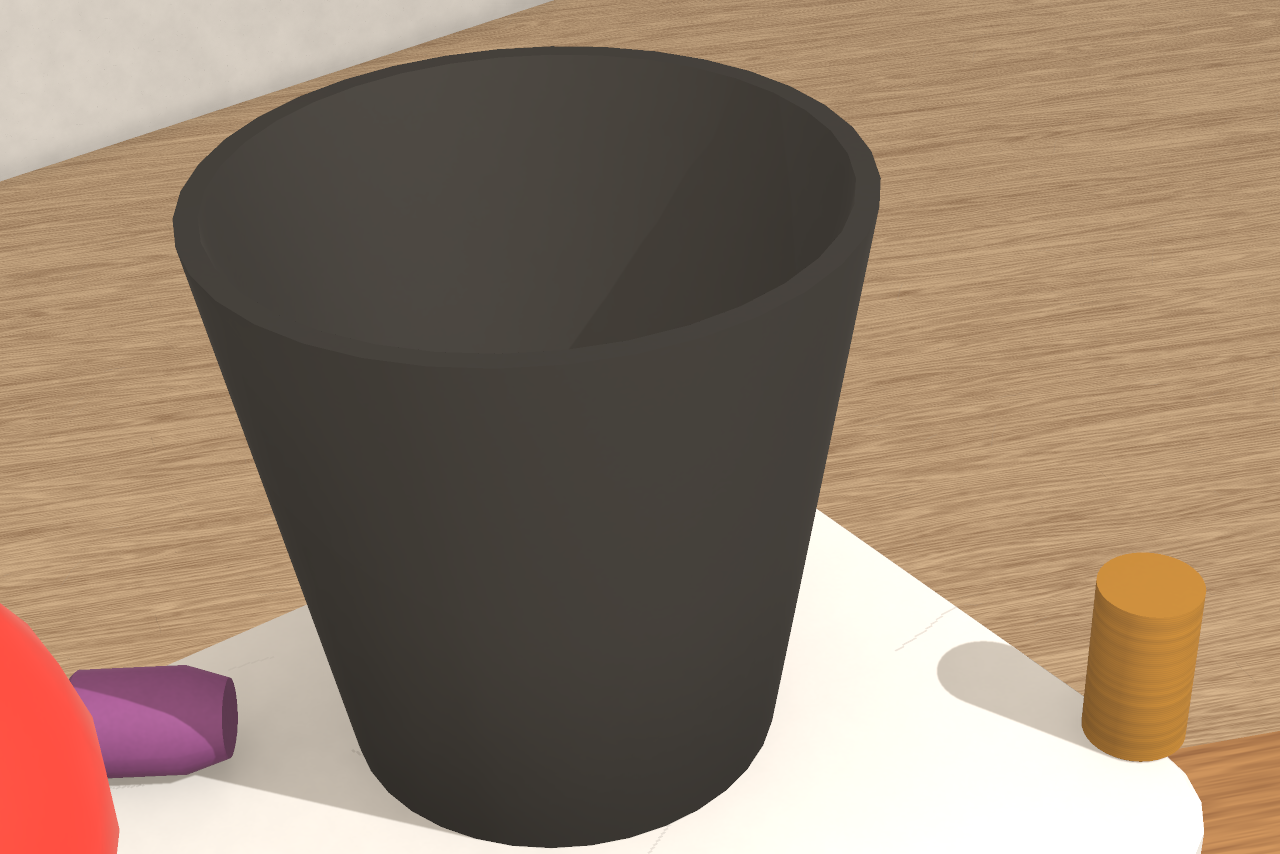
In this photo, does the cap located at (1142, 655) lie less than 16 centimetres from the point the shot was taken from? Reply YES or NO.
NO.
If I drew a straight line from the surface at (291, 196) to the cup located at (542, 499), how long would it be?
Around 6.9 centimetres.
Please report how much more distance separates the camera from the surface at (517, 256) than from the cup located at (542, 499).
Around 6.8 centimetres.
How much distance separates the camera from the surface at (267, 456)?
Around 24.8 centimetres.
Tell me how far into the scene the surface at (249, 90) sits, measured from the camera.
Around 344.5 centimetres.
Depth check: which is nearer the camera, the surface at (155, 203) or the surface at (1120, 558)?
The surface at (1120, 558).
